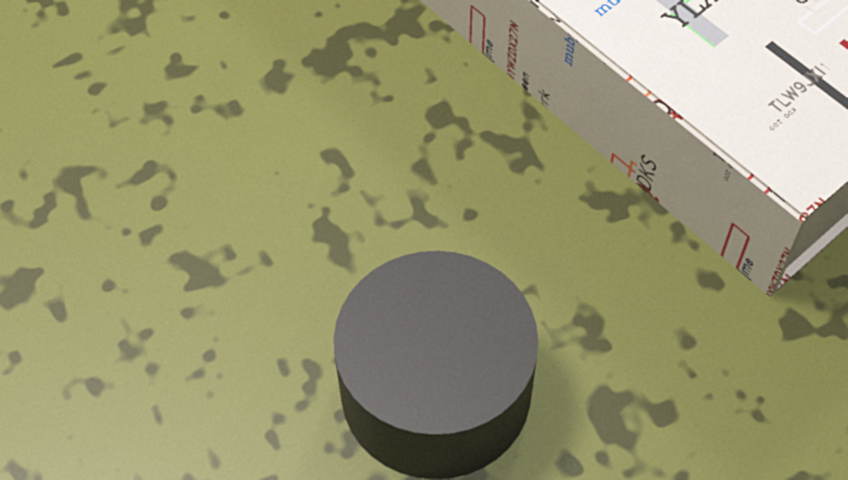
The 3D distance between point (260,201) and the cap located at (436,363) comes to 67 mm.
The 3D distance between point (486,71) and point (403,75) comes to 19 mm.
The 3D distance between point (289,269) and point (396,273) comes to 36 mm.
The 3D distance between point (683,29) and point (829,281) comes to 61 mm.
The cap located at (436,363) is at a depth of 256 mm.
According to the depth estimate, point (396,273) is 266 mm from the camera.
